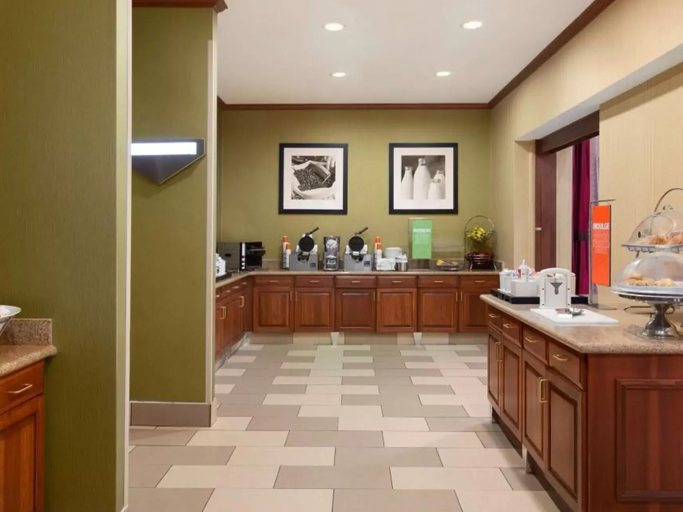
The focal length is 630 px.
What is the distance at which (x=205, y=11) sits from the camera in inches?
172

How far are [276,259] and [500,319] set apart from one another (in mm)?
4622

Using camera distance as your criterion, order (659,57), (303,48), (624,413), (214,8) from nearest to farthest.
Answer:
1. (624,413)
2. (659,57)
3. (214,8)
4. (303,48)

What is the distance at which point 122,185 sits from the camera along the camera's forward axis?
272 cm

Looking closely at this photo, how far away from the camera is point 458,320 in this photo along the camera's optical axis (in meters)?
7.59

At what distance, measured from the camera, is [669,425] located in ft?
8.42

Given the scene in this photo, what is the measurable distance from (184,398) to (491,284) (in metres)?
4.24

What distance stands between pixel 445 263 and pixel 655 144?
413 cm

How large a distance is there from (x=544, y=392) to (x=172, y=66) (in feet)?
10.6

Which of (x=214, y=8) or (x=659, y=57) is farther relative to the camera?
(x=214, y=8)

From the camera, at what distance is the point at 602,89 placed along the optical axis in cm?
447

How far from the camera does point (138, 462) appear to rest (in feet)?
12.4

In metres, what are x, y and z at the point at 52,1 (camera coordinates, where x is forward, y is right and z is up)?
(2.64, -1.22, 1.07)

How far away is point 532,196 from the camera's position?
6951 mm

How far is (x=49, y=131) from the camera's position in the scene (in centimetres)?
265

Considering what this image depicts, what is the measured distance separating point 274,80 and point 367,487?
486cm

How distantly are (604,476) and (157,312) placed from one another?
10.0 feet

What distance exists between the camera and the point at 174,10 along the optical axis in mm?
4379

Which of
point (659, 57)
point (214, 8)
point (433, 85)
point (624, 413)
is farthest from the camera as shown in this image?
point (433, 85)

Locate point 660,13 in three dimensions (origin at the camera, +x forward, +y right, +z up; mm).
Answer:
(3571, 1847, 1404)

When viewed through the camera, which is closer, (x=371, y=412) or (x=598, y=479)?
(x=598, y=479)

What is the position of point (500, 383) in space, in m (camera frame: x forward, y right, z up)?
(4.10, 1.04, -0.83)
